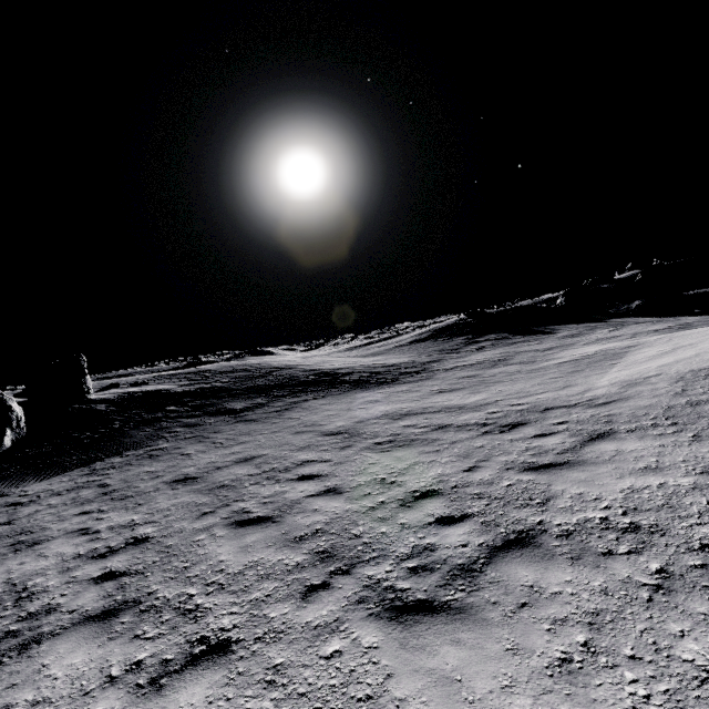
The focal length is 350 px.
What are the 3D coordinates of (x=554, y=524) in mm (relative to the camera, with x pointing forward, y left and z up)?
(4895, -2761, -2348)

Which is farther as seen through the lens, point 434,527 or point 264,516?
point 264,516

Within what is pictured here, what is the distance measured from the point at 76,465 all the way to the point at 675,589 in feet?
56.5

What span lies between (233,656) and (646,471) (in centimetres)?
641

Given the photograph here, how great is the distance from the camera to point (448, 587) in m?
4.24

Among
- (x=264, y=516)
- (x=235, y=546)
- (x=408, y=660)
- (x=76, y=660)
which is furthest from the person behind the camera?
(x=264, y=516)

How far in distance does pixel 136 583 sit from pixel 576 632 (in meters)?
6.13

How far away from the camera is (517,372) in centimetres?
1639

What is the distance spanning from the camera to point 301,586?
15.8 feet

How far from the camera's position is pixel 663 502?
4773mm

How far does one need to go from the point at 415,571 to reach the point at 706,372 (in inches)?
393

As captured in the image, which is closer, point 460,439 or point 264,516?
point 264,516

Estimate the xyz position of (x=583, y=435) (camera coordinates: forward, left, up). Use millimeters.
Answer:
(7789, -5026, -1789)

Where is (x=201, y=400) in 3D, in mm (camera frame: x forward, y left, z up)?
(20625, 8927, -2675)

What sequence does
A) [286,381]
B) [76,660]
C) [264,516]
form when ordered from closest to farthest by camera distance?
[76,660] < [264,516] < [286,381]

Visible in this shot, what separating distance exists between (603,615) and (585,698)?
913 millimetres

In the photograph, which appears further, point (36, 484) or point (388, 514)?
point (36, 484)

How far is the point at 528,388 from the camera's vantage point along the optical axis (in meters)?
13.1

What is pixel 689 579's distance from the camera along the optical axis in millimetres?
3535

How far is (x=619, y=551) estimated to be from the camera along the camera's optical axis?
4.13 m

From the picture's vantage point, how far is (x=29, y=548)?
763 cm

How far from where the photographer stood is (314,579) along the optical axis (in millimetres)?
4914

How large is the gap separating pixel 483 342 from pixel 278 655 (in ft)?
91.1
